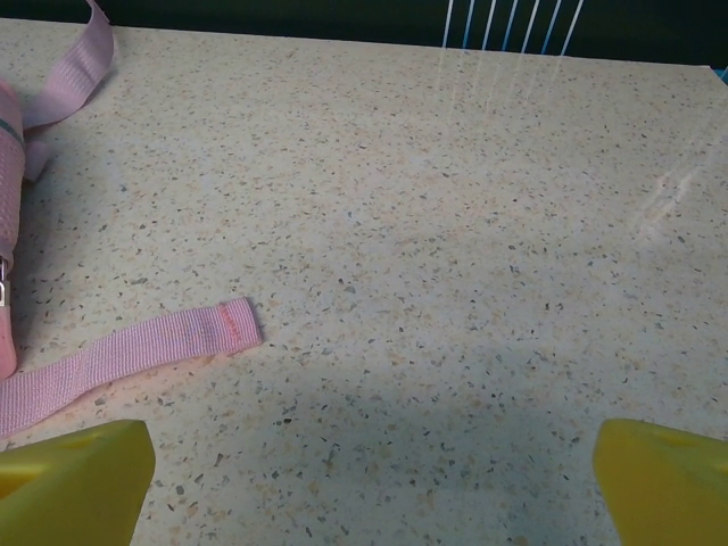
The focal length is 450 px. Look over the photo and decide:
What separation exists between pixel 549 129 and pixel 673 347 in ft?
0.587

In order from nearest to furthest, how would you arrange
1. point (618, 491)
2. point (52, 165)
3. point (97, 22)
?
1. point (618, 491)
2. point (52, 165)
3. point (97, 22)

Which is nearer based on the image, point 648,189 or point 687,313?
point 687,313

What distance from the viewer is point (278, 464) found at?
16.2 centimetres

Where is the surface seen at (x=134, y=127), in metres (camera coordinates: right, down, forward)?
(-0.154, -0.100, 0.294)

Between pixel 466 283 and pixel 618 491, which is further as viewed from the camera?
pixel 466 283

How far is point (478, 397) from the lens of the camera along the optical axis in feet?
0.596

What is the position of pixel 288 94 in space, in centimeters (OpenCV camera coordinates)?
(-5.7, -13.5, 32.9)

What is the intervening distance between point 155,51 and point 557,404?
1.295ft

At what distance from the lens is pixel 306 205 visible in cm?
25.2

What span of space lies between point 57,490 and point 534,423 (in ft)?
0.522

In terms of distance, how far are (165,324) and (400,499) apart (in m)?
0.124

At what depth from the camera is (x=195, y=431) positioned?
0.168 metres

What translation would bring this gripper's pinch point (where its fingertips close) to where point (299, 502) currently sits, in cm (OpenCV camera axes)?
(-2.4, 4.4, 6.1)

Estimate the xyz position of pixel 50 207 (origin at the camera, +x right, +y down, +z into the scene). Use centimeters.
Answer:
(-17.3, -3.9, 24.2)

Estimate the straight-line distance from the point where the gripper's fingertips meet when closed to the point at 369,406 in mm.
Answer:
86

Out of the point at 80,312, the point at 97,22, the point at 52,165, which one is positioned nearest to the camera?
the point at 80,312

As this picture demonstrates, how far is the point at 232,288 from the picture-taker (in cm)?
21.2

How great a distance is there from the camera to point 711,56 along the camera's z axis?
406mm

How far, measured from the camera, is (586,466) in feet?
0.543

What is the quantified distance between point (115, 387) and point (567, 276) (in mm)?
214

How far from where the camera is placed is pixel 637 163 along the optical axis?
0.293 m

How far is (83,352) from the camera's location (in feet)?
0.614

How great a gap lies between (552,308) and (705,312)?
77 millimetres

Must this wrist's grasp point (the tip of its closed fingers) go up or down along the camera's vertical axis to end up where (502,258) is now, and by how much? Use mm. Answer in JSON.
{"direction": "up", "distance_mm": 44}

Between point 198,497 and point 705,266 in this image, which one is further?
point 705,266

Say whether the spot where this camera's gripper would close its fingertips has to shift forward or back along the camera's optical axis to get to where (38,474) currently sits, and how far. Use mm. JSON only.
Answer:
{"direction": "back", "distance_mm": 24}
